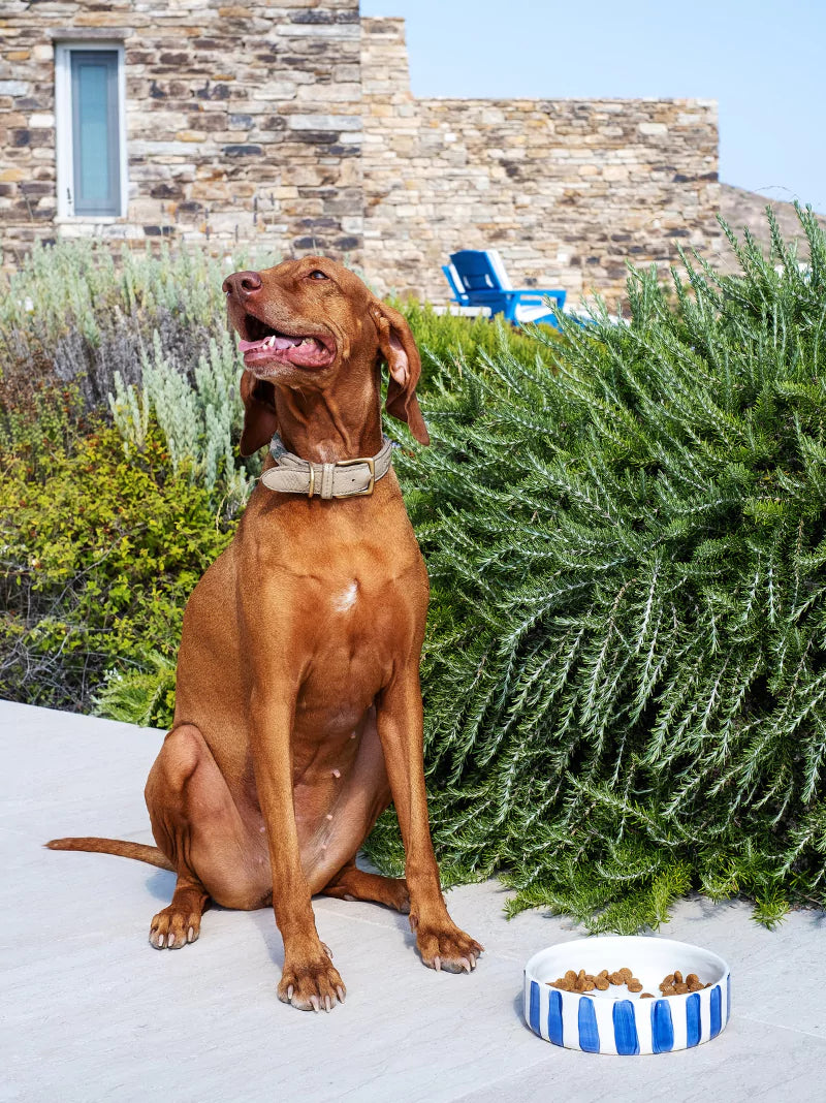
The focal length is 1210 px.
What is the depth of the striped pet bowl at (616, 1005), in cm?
215.8
